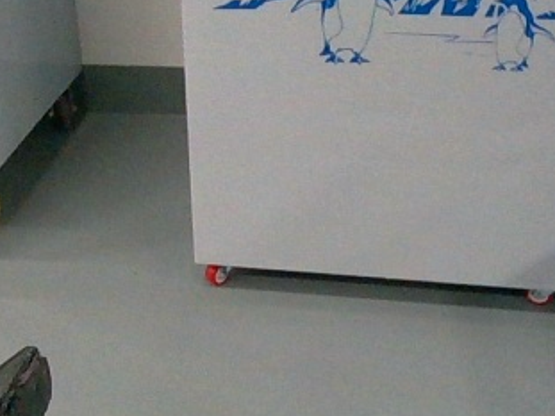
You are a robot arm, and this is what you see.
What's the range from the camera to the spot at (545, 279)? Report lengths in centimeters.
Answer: 87.0 cm
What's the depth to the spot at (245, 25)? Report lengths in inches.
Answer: 29.9 in
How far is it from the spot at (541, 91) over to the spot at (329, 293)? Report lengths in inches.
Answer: 14.2 in
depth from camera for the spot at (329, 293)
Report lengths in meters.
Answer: 0.930 m
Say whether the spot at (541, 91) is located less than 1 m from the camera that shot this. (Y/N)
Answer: Y
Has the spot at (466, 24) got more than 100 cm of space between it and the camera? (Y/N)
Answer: N
